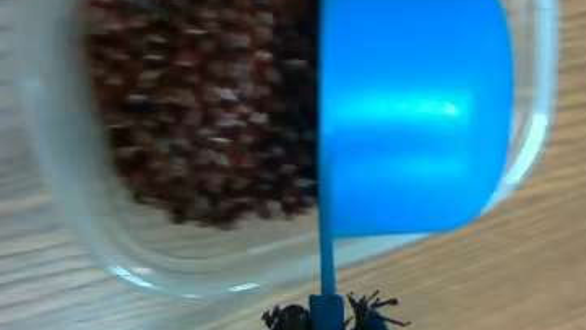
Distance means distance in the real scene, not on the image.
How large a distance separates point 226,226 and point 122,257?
41 millimetres

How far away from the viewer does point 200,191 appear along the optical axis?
17.3 centimetres

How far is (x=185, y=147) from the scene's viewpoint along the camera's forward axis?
0.168m

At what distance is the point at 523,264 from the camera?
0.307 m

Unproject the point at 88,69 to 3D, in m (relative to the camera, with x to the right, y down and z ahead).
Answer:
(-0.059, -0.028, 0.159)

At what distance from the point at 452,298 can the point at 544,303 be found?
0.075 metres

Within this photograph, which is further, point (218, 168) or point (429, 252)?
point (429, 252)

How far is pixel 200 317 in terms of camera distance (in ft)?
0.829

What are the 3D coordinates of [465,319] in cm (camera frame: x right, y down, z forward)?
(10.3, 9.2, 30.8)

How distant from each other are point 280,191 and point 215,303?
0.093 m

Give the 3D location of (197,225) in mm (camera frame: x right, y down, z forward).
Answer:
(-32, 20, 184)

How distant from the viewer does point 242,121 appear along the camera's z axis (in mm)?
171

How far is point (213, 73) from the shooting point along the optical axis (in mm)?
165

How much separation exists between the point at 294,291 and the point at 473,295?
4.45 inches

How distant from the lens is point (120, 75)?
6.32 inches

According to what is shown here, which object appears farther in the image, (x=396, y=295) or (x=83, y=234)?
(x=396, y=295)

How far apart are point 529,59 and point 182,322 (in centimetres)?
18.7

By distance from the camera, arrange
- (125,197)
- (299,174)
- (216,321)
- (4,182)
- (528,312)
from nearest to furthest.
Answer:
(125,197) < (299,174) < (4,182) < (216,321) < (528,312)

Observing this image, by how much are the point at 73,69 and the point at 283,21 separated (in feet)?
0.212

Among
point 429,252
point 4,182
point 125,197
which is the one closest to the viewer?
point 125,197

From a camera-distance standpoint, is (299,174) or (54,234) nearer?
(299,174)

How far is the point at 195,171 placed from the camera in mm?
171

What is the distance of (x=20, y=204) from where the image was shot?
0.690 feet
